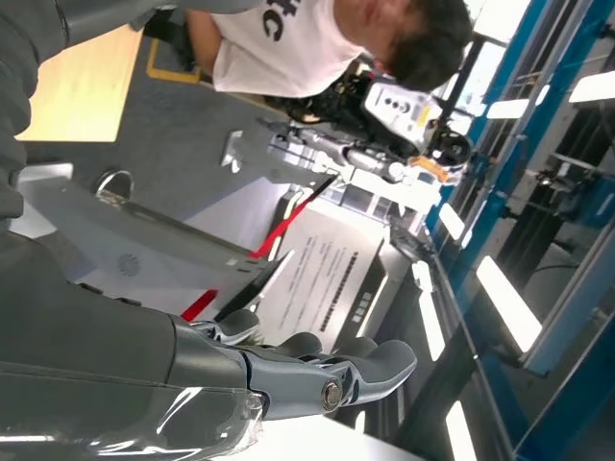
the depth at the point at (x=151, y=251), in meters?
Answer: 1.575 m
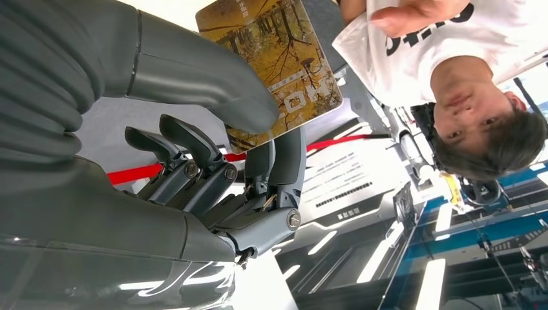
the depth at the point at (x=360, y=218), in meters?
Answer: 7.731 m
